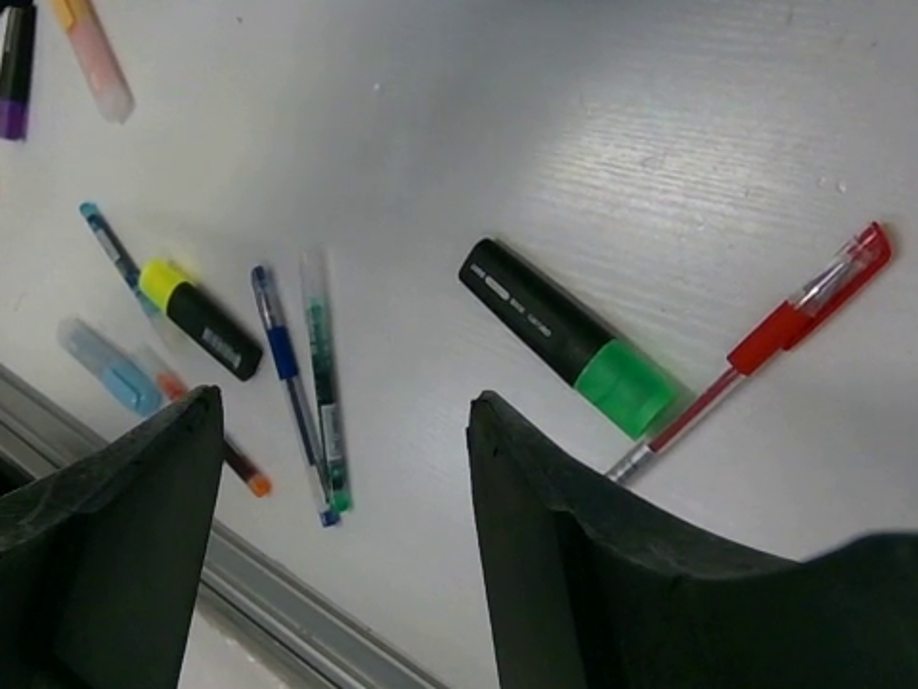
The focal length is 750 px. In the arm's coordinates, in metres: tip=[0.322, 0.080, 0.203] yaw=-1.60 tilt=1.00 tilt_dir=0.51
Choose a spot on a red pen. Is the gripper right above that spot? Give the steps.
Red pen: pixel (859, 261)
Where the gripper would land: (661, 334)
Gap right in the image: about 0.067 m
Gap up in the image: about 0.029 m
Image right, in the arm's axes = (cos(yaw), sin(yaw)) = (cos(-1.60), sin(-1.60)) = (-0.029, -1.000)
Image up, in the arm's axes = (-sin(yaw), cos(yaw)) = (1.000, -0.029)
Move = gap right * image right + gap up * image up = 0.067 * (-0.029, -1.000) + 0.029 * (1.000, -0.029) = (0.027, -0.068) m
Goal = tip + move = (0.322, 0.080) + (0.027, -0.068) = (0.349, 0.012) m
Distance to move = sqrt(0.027^2 + (-0.068)^2) = 0.073 m
Lined up (within 0.02 m)? 0.073 >= 0.02, so no
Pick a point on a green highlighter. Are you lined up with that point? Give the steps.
Green highlighter: pixel (595, 362)
Where the gripper would land: (661, 334)
Gap right in the image: about -0.020 m
Gap up in the image: about -0.012 m
Image right, in the arm's axes = (cos(yaw), sin(yaw)) = (cos(-1.60), sin(-1.60)) = (-0.029, -1.000)
Image up, in the arm's axes = (-sin(yaw), cos(yaw)) = (1.000, -0.029)
Move = gap right * image right + gap up * image up = -0.020 * (-0.029, -1.000) + (-0.012) * (1.000, -0.029) = (-0.011, 0.020) m
Goal = tip + move = (0.322, 0.080) + (-0.011, 0.020) = (0.311, 0.100) m
Distance to move = sqrt((-0.011)^2 + 0.020^2) = 0.023 m
Lined up (within 0.02 m)? 0.023 >= 0.02, so no
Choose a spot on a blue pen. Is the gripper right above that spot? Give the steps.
Blue pen: pixel (264, 284)
Where the gripper would land: (661, 334)
Gap right in the image: about -0.221 m
Gap up in the image: about 0.016 m
Image right, in the arm's axes = (cos(yaw), sin(yaw)) = (cos(-1.60), sin(-1.60)) = (-0.029, -1.000)
Image up, in the arm's axes = (-sin(yaw), cos(yaw)) = (1.000, -0.029)
Move = gap right * image right + gap up * image up = -0.221 * (-0.029, -1.000) + 0.016 * (1.000, -0.029) = (0.022, 0.221) m
Goal = tip + move = (0.322, 0.080) + (0.022, 0.221) = (0.344, 0.301) m
Distance to move = sqrt(0.022^2 + 0.221^2) = 0.222 m
Lined up (within 0.02 m)? 0.222 >= 0.02, so no
